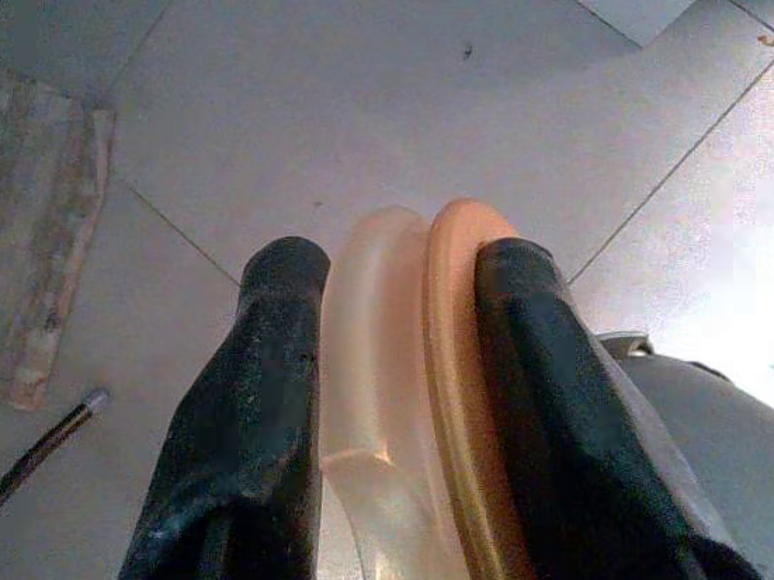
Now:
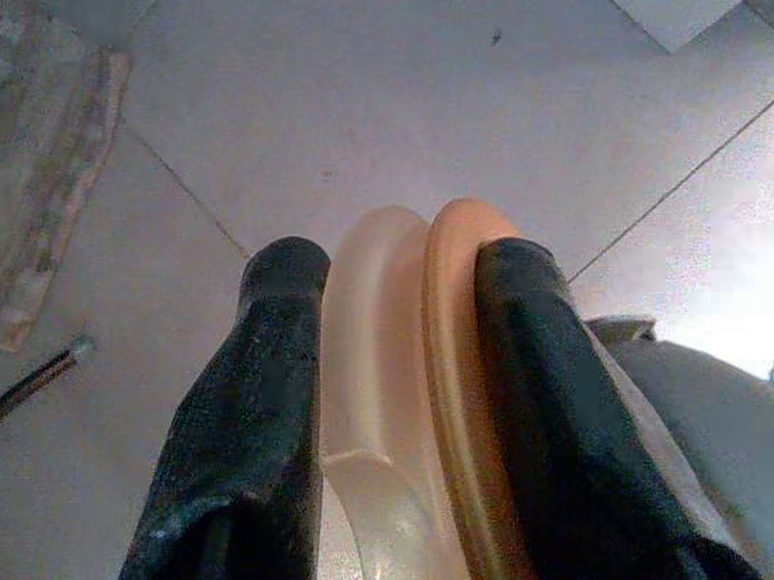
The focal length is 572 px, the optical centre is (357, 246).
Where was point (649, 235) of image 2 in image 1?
[644, 230]
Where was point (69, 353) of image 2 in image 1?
[85, 406]
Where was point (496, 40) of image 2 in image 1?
[468, 53]
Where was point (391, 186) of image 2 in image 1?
[380, 208]
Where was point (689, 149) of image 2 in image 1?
[673, 140]
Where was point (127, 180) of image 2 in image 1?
[123, 230]
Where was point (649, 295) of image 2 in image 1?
[648, 291]
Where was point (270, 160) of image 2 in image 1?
[260, 196]
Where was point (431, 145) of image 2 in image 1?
[416, 164]
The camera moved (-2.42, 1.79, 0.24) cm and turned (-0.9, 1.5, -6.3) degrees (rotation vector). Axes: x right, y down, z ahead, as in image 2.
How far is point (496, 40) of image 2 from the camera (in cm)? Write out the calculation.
Match in image 1: (468, 53)
Lens distortion: small
Without the rotation = (468, 53) rotated by (0.9, -1.5, 6.3) degrees = (474, 57)
Disparity in x = 474 - 496 = -22 px
Pixels from centre = 474 - 357 = 117 px
Depth = (focal length · move right - pixels from centre · move ahead) / disparity = (572 · (-2.42) - 117 · 0.24) / (-22) = (-1384.24 - 28.08) / (-22) = -1412.32 / (-22) = 64.2 cm
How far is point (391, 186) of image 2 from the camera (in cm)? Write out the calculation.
Match in image 1: (380, 208)
Lens distortion: small
Without the rotation = (380, 208) rotated by (0.9, -1.5, 6.3) degrees = (370, 201)
Disparity in x = 370 - 391 = -21 px
Pixels from centre = 370 - 357 = 13 px
Depth = (focal length · move right - pixels from centre · move ahead) / disparity = (572 · (-2.42) - 13 · 0.24) / (-21) = (-1384.24 - 3.12) / (-21) = -1387.36 / (-21) = 66.1 cm
